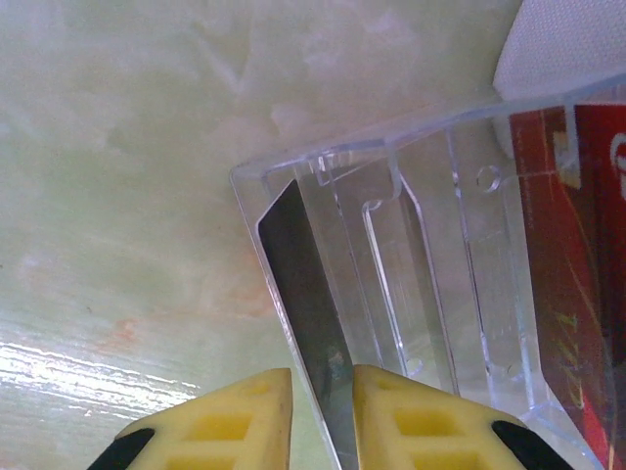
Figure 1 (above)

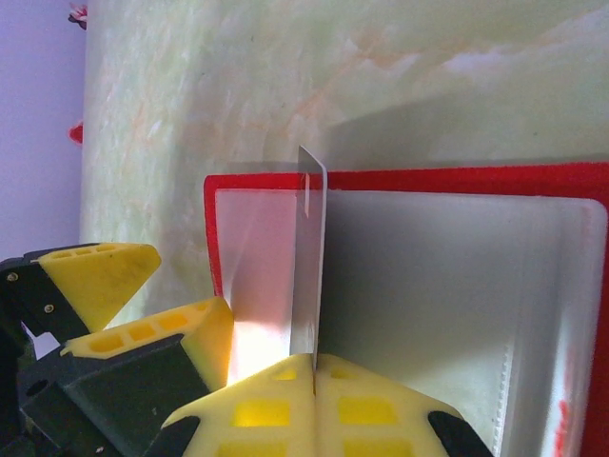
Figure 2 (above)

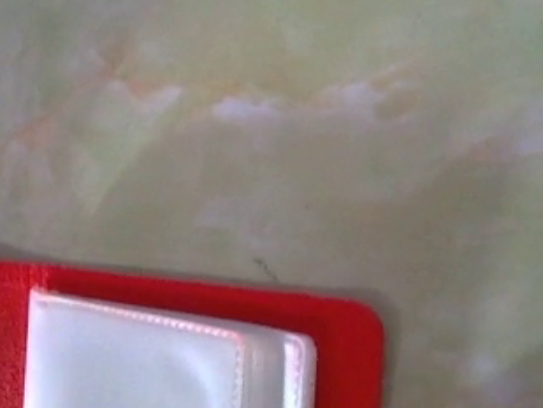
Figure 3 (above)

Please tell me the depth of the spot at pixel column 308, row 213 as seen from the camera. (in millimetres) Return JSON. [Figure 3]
{"answer_mm": 130}
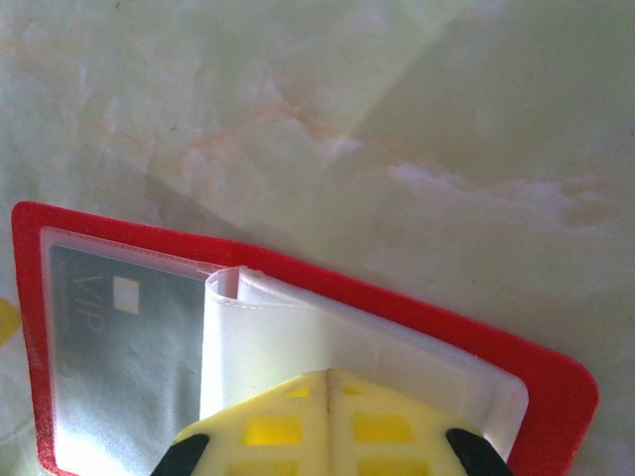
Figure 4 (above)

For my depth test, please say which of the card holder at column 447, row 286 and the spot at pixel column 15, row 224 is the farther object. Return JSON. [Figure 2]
{"answer": "spot at pixel column 15, row 224"}
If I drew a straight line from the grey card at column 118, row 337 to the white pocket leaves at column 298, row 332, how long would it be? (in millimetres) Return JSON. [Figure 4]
{"answer_mm": 63}
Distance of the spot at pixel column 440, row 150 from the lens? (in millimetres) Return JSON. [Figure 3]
{"answer_mm": 119}
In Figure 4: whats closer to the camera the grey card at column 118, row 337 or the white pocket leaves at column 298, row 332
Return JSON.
{"answer": "white pocket leaves"}
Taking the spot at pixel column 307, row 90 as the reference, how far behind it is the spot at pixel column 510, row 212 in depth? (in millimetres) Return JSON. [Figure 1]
{"answer_mm": 28}
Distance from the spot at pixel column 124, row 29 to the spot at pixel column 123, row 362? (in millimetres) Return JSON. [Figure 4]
{"answer_mm": 105}
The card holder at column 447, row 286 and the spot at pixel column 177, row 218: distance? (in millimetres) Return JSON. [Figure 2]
{"answer_mm": 182}
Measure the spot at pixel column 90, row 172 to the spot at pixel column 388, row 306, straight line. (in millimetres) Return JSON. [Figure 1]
{"answer_mm": 113}
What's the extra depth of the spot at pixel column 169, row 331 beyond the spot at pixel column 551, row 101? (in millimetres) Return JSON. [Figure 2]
{"answer_mm": 60}
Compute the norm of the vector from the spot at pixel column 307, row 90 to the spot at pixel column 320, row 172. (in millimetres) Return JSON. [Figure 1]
{"answer_mm": 27}
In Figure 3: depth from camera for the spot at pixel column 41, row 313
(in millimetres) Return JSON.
{"answer_mm": 151}
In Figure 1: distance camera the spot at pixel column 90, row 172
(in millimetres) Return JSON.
{"answer_mm": 112}
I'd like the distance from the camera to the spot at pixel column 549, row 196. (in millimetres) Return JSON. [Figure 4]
{"answer_mm": 73}
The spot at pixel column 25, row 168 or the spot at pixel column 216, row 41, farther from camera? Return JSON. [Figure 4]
{"answer": "spot at pixel column 25, row 168"}
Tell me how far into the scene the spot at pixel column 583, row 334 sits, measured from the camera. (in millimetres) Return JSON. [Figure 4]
{"answer_mm": 74}
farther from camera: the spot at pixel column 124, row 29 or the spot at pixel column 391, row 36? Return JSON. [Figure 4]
{"answer": "spot at pixel column 124, row 29"}
